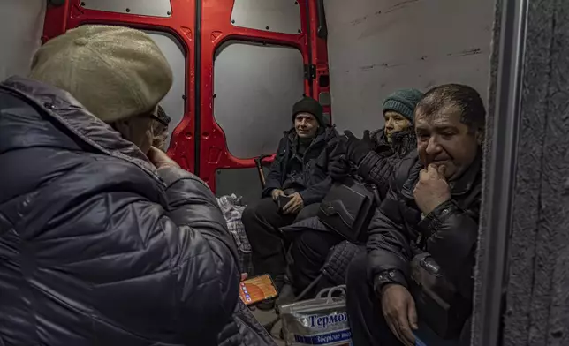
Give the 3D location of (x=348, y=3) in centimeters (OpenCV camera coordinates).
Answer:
(49, -130, 365)

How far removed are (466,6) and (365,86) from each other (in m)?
1.12

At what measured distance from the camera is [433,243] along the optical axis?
144cm

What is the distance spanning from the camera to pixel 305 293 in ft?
8.76

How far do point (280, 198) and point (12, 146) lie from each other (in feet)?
8.12

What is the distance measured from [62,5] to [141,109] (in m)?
2.63

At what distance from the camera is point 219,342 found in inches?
40.6

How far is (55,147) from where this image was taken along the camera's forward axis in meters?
0.79

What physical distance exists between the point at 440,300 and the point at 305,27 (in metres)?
2.98

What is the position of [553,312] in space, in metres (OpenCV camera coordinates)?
(0.28, 0.14, 0.49)

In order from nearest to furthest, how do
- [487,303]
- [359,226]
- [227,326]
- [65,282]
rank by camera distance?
1. [487,303]
2. [65,282]
3. [227,326]
4. [359,226]

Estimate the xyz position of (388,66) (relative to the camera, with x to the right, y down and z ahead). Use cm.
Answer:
(69, -71, 319)

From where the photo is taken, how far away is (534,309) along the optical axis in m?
0.49

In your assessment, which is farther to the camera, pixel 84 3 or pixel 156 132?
pixel 84 3

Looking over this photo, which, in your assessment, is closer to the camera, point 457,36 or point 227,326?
point 227,326

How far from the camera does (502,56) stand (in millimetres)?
491

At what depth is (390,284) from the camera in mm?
1713

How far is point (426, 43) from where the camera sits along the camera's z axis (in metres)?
2.79

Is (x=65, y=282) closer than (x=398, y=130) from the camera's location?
Yes

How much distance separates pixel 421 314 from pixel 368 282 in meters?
0.30

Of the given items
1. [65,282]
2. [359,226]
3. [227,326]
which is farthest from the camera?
[359,226]

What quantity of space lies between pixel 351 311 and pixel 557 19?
1.59m

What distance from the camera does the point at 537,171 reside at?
1.57 ft
